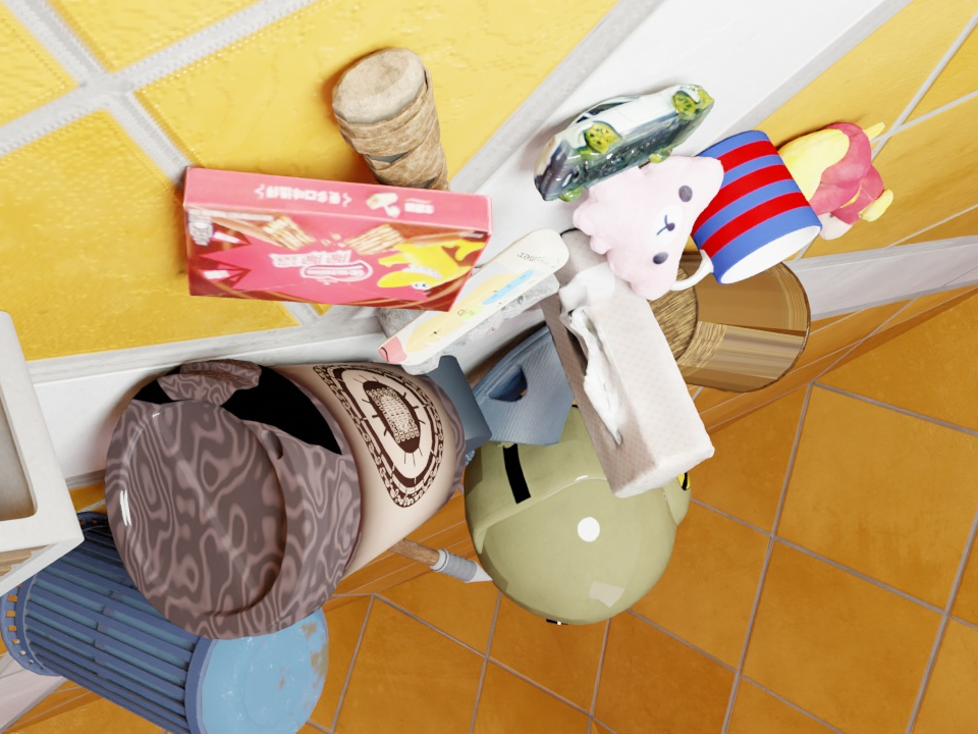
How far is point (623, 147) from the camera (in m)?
0.485
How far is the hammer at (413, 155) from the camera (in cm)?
51.2
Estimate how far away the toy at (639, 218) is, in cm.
59.6
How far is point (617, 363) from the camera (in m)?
0.622
